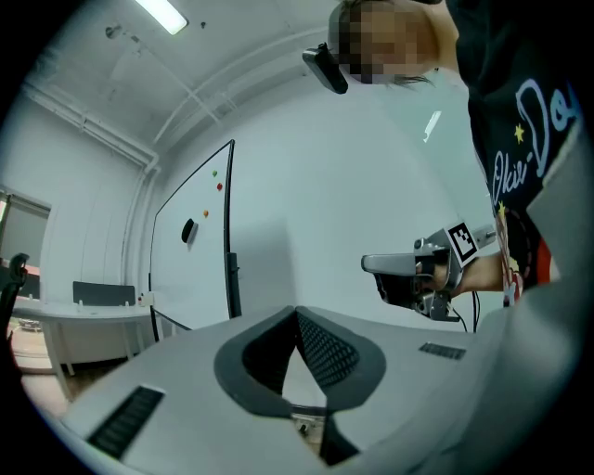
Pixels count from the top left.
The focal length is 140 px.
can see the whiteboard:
yes
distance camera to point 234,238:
1038 mm
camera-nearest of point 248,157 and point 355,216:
point 355,216
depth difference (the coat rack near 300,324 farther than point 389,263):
no coat rack in view
